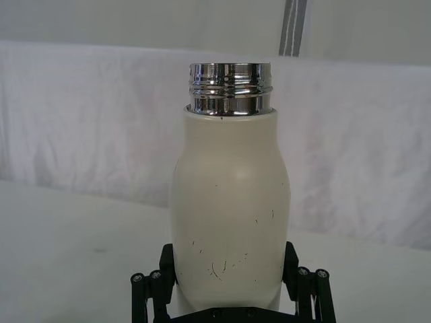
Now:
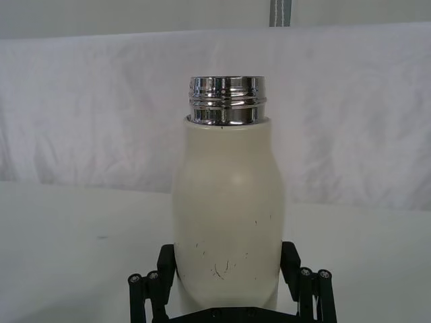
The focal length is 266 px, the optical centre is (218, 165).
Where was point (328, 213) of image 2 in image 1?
[323, 244]
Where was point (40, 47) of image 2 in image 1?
[53, 53]
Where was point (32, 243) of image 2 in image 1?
[25, 251]
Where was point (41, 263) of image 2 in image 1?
[33, 274]
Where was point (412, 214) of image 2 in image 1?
[405, 252]
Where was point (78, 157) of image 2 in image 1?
[79, 162]
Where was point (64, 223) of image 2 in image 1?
[59, 232]
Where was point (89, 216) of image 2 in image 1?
[85, 226]
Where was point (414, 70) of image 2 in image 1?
[416, 111]
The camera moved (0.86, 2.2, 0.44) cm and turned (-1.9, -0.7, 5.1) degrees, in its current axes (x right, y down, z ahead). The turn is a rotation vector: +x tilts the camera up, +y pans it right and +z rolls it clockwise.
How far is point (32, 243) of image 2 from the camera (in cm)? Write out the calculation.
Same point in image 1: (25, 251)
Lens distortion: small
Corrected for the turn = (25, 251) rotated by (1.9, 0.7, -5.1) degrees = (40, 257)
Shift in y = 257 - 243 = 14 px
Pixels from centre = 257 - 165 = 92 px
Depth = (focal length * move down - pixels from centre * move ahead) / shift = (266 * 2.2 - 92 * 0.44) / 14 = (585.2 - 40.48) / 14 = 544.72 / 14 = 38.9 cm
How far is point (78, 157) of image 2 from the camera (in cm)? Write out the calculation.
Same point in image 1: (79, 162)
Lens distortion: small
Corrected for the turn = (79, 162) rotated by (1.9, 0.7, -5.1) degrees = (83, 165)
Shift in y = 165 - 157 = 8 px, too small to triangulate
Estimated depth: about 61.6 cm
